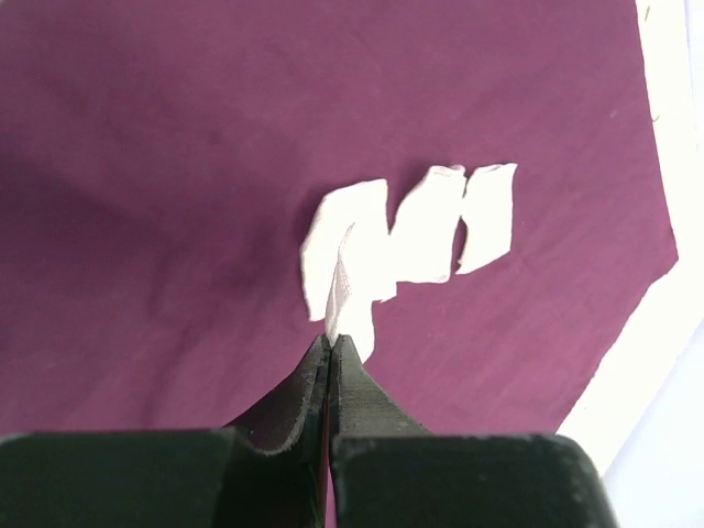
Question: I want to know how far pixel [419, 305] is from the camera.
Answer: About 11 in.

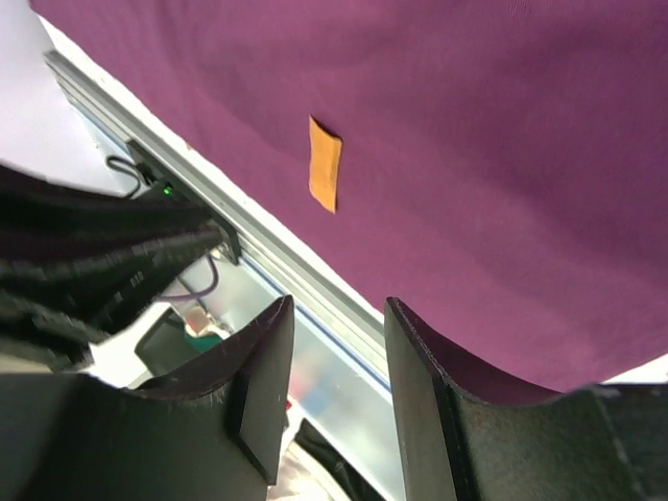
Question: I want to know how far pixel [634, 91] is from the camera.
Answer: About 4 in.

